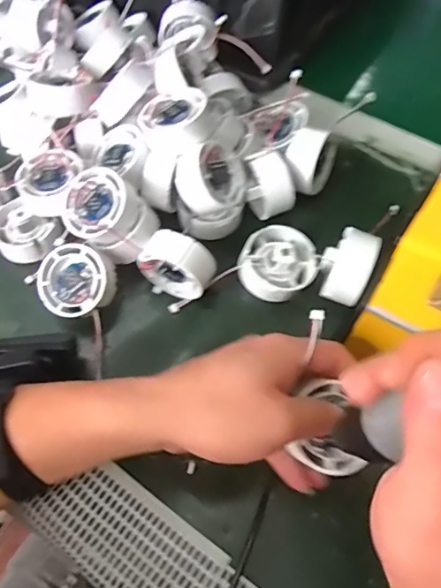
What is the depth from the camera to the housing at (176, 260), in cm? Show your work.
Opposite edges: (143, 247), (208, 285)
Physical size parallel to the image plane ≈ 5.7 cm
Size in pixels = √((208 - 143)² + (285 - 247)²) = 75 px
Focal length ≈ 490 px
Distance from the camera = focal length × physical size / size in pixels = 490 × 5.7 / 75 = 37.2 cm
